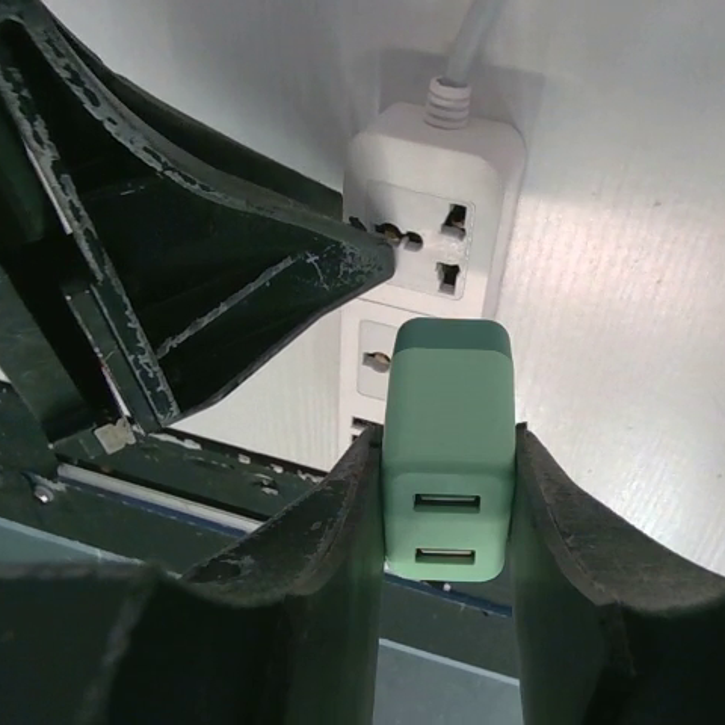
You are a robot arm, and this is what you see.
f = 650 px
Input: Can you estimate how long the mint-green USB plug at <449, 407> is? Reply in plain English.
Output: close to 0.055m
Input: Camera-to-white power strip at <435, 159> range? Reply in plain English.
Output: Estimated at 0.184m.
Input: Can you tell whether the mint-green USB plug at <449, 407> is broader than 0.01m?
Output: Yes
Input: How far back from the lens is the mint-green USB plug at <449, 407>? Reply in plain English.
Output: The camera is 0.131m from the mint-green USB plug at <449, 407>.
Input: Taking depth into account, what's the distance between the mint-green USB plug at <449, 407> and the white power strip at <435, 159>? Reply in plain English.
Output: Roughly 0.085m in a straight line.
